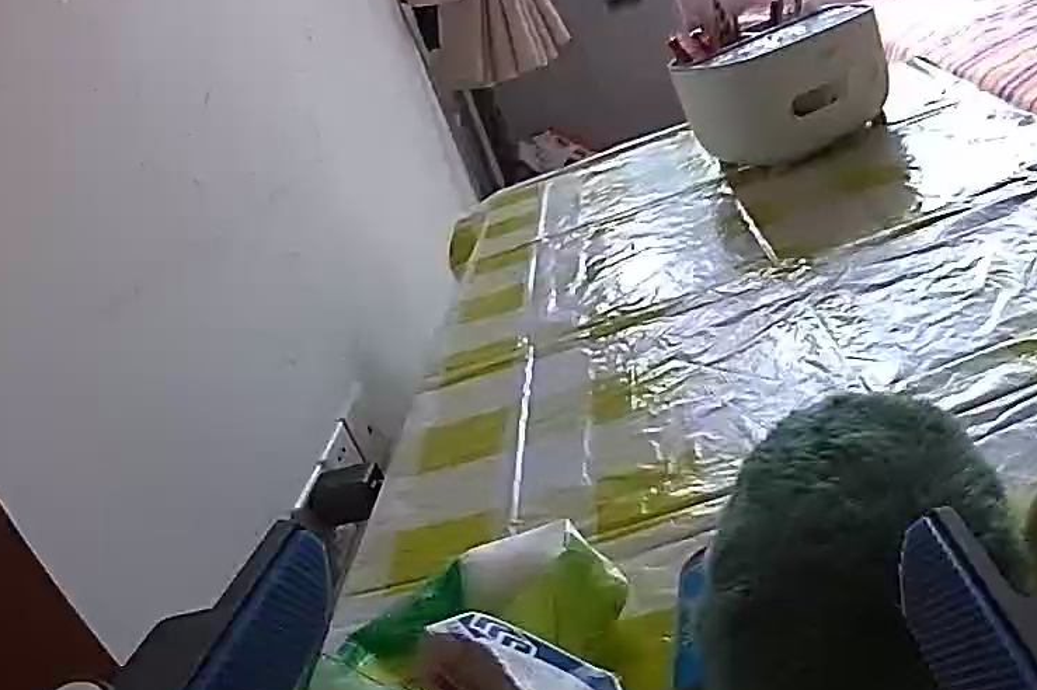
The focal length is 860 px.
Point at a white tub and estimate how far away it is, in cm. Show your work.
Pixel: (785, 86)
Opposite edges: (767, 32), (811, 153)
Span in the image = √((811 - 767)² + (153 - 32)²) = 129 px
Physical span ≈ 12.2 cm
Depth = focal length · physical span / span in the image = 860 · 12.2 / 129 = 81.3 cm
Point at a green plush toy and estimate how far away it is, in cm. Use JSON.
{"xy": [827, 605], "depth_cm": 16.8}
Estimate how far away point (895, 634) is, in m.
0.162
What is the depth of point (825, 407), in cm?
20.5
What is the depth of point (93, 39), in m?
0.629
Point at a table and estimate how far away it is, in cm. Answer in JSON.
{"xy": [897, 296], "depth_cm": 50.9}
